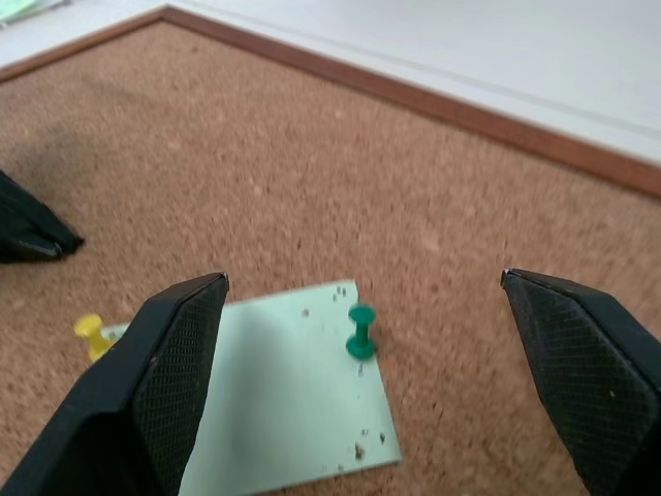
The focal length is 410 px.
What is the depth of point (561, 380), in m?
0.08
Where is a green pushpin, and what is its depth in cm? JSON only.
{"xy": [362, 332], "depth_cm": 10.3}
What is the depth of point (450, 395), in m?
0.10
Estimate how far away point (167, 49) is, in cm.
25.0
